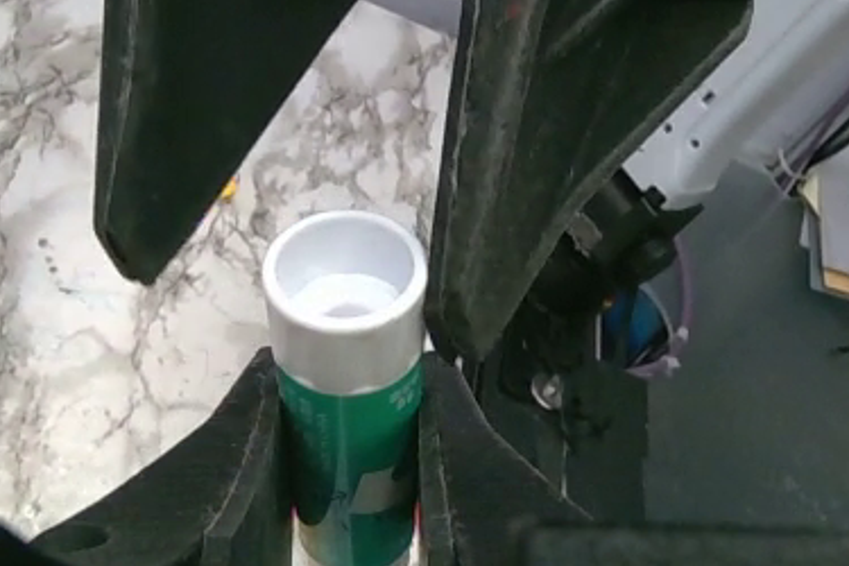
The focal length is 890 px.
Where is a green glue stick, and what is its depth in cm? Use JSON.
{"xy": [345, 272], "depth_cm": 11.0}
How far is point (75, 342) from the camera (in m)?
0.500
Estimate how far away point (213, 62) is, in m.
0.136
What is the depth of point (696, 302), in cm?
72.1
